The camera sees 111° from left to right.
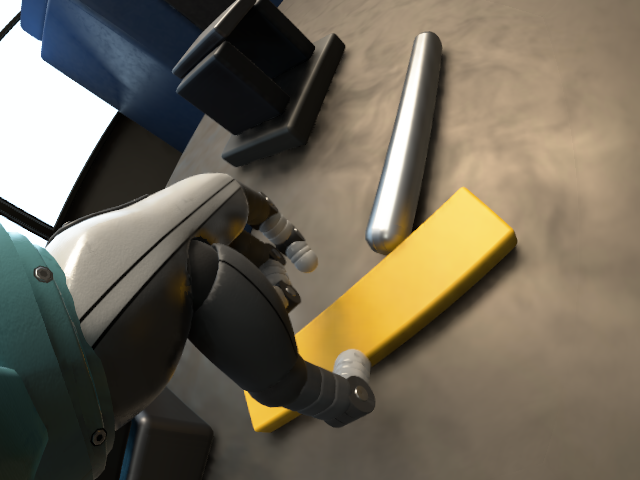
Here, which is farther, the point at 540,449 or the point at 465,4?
the point at 465,4

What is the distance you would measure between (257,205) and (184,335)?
0.093m

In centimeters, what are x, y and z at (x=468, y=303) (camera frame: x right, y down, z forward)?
(7.8, 3.3, 15.9)

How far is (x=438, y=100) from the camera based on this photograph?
0.237m

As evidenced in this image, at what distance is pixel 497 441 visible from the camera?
4.60 inches

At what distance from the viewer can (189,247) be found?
82 millimetres

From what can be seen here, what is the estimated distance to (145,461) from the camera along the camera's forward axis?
0.182 metres

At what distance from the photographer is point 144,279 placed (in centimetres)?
6.1

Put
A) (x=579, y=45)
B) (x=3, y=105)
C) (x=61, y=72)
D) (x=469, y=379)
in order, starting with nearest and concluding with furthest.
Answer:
(x=469, y=379) < (x=579, y=45) < (x=3, y=105) < (x=61, y=72)

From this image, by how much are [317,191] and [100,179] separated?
1.672 meters

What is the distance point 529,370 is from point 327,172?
0.224 m

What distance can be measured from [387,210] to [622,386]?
158 millimetres

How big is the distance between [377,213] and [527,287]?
9.6 centimetres

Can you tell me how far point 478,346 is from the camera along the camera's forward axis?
0.146 meters

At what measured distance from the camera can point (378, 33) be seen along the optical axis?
35.4 cm

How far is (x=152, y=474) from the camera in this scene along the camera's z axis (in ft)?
0.604

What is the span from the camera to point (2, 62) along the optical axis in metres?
0.937

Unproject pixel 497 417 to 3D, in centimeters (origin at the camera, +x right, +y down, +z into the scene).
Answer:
(8.3, 8.3, 12.3)

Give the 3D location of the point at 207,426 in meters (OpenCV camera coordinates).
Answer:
(-0.092, 0.153, 0.230)

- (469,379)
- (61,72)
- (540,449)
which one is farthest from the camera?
(61,72)

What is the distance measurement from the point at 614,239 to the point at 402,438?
149mm

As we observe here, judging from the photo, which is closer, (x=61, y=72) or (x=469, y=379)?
(x=469, y=379)

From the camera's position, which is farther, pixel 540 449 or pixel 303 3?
pixel 303 3
